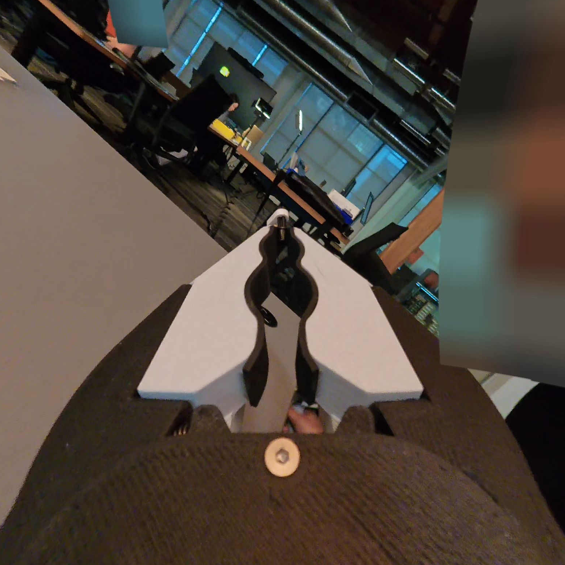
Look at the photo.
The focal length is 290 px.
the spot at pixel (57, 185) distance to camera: 10.2 inches
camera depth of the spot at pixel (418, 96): 161.9 inches
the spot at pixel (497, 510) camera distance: 1.9 inches
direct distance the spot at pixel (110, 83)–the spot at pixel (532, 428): 113.3 inches
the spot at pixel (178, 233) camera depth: 14.0 inches
